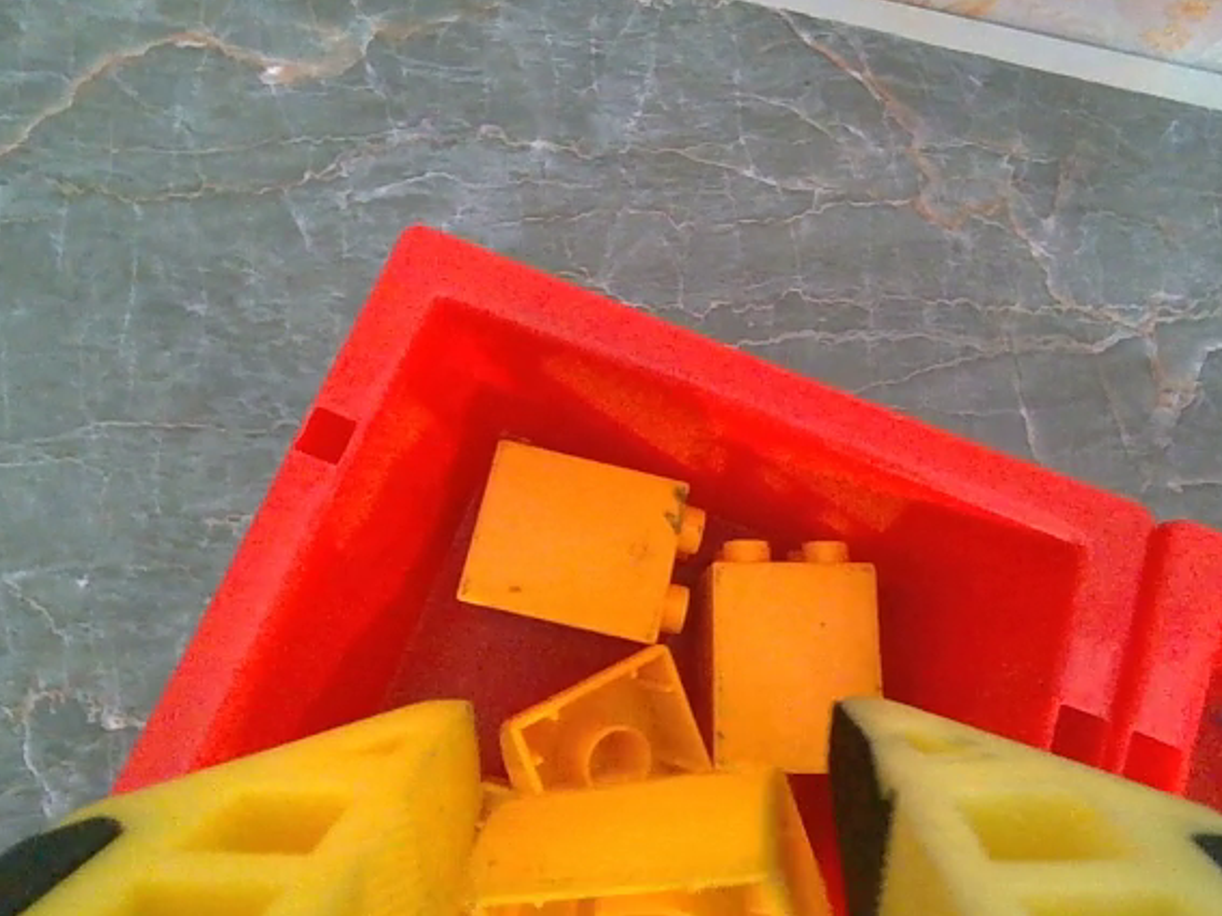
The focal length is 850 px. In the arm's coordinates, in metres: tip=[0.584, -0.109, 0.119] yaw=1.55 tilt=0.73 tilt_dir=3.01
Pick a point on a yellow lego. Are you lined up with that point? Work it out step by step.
Yellow lego: pixel (628, 839)
Spot straight below the gripper: (621, 716)
Error right in the picture ~ -0.002 m
Error up in the picture ~ -0.011 m
Picture right, in the arm's axes = (cos(yaw), sin(yaw)) = (cos(1.55), sin(1.55)) = (0.021, 1.000)
Picture up, in the arm's axes = (-sin(yaw), cos(yaw)) = (-1.000, 0.021)
Move = error right * picture right + error up * picture up = -0.002 * (0.021, 1.000) + (-0.011) * (-1.000, 0.021) = (0.011, -0.002) m
Goal = tip + move = (0.584, -0.109) + (0.011, -0.002) = (0.595, -0.111) m
Distance to move = sqrt(0.011**2 + (-0.002)**2) = 0.011 m
Lined up (within 0.02 m)? 0.011 < 0.02, so yes
